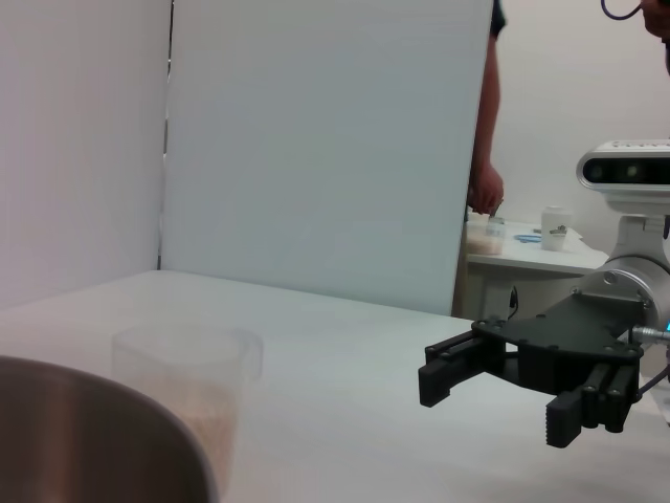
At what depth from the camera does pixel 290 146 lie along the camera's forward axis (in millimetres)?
799

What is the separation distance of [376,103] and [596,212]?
1.964m

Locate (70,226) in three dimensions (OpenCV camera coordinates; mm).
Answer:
(-280, -30, 699)

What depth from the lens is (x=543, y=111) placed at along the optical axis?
247.7 cm

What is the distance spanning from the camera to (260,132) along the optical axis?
0.809 metres

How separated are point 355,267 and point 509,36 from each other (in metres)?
2.001

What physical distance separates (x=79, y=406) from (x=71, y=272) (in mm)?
439

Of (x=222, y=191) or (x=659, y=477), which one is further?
(x=222, y=191)

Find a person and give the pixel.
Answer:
(484, 156)

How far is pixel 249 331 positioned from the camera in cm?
62.3

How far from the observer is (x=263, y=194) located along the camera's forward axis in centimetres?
81.9

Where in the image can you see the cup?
(194, 387)

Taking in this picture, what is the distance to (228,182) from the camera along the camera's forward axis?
32.76 inches

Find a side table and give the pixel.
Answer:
[523, 258]

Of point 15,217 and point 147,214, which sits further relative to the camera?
point 147,214

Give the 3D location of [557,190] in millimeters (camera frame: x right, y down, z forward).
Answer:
(893, -250, 2500)

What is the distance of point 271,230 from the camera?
82.3 centimetres

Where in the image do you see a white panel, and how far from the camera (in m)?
(324, 148), 0.786 m

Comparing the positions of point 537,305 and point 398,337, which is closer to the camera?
point 398,337

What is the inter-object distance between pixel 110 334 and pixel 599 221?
7.446 feet

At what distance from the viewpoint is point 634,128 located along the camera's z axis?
2.386 m
